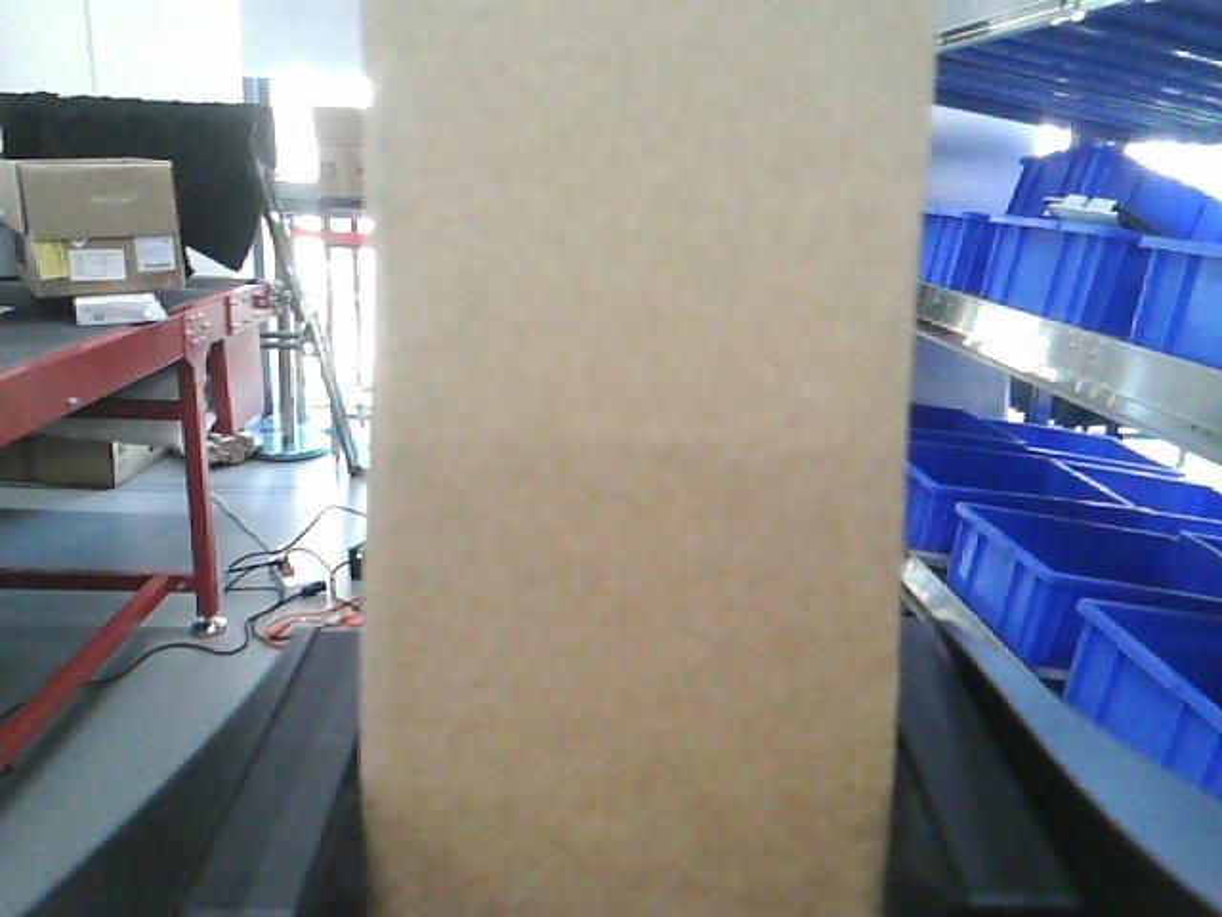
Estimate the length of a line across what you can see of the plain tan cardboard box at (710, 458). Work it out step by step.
True size ~ 4.2 cm
Endpoints: (375, 457), (900, 459)
Size in pixels = sqrt((900 - 375)**2 + (459 - 457)**2) = 525 px
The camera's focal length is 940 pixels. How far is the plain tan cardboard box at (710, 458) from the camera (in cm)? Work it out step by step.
Distance from the camera = focal length * true size / size in pixels = 940 * 4.2 / 525 = 7.5 cm
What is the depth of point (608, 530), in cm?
7.7
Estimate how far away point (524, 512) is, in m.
0.08
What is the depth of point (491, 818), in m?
0.08
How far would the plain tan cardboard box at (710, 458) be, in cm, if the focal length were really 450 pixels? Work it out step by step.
Distance from the camera = focal length * true size / size in pixels = 450 * 4.2 / 525 = 3.6 cm
